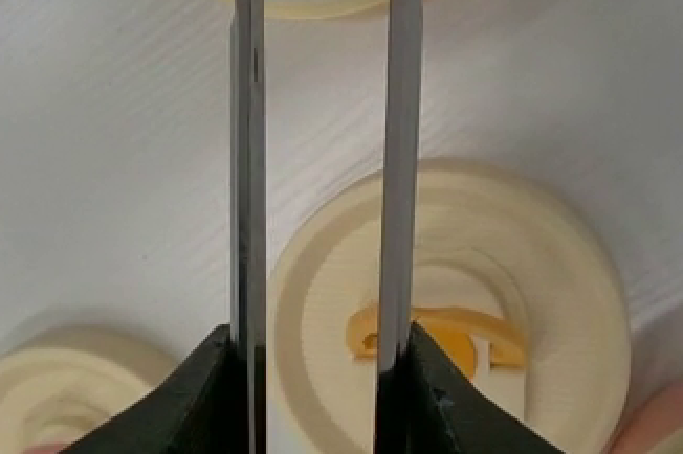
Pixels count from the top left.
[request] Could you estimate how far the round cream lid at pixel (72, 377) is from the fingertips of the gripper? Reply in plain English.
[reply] Estimated at 17.9 centimetres.
